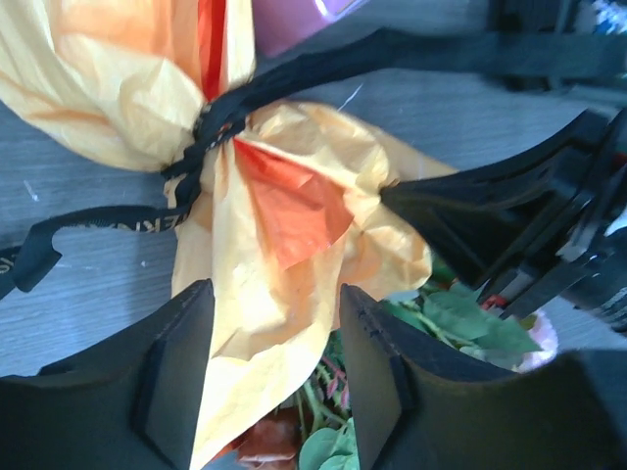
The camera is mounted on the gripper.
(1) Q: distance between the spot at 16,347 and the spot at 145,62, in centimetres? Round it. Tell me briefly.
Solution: As the crow flies, the spot at 16,347 to the spot at 145,62 is 17 cm.
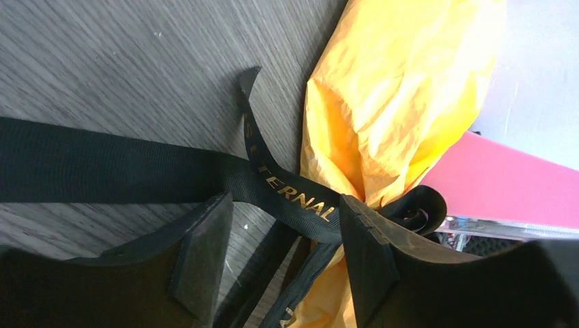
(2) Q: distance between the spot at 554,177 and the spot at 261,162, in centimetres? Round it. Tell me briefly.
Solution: As the crow flies, the spot at 554,177 to the spot at 261,162 is 22 cm.
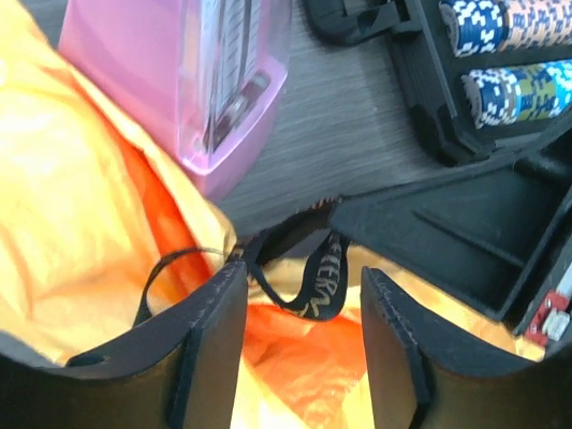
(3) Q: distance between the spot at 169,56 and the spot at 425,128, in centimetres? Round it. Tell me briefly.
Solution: As the crow flies, the spot at 169,56 to the spot at 425,128 is 21 cm.
